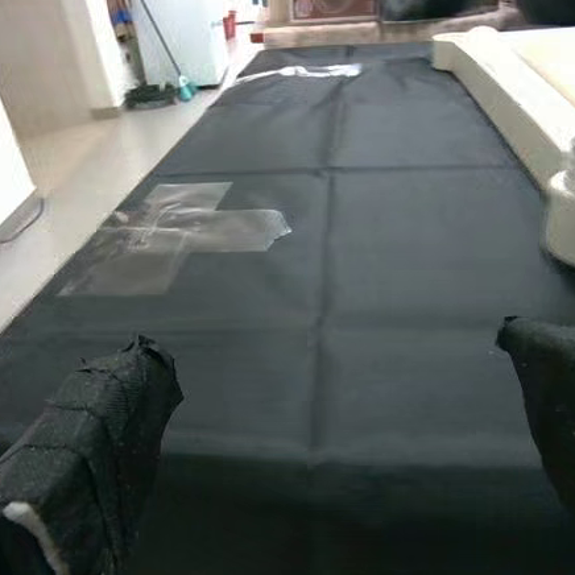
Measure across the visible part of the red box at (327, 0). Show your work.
Physical size ~ 18.1 cm
Opposite edges: (290, 0), (377, 0)
Apparent size = 377 - 290 = 87 px
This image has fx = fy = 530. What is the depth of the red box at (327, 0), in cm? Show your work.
Distance from the camera = focal length * physical size / apparent size = 530 * 18.1 / 87 = 110.3 cm
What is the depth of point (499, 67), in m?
0.510
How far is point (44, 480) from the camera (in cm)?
6.1
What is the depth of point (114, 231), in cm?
34.6
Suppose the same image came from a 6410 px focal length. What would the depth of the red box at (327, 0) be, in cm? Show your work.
Distance from the camera = focal length * physical size / apparent size = 6410 * 18.1 / 87 = 1333.6 cm
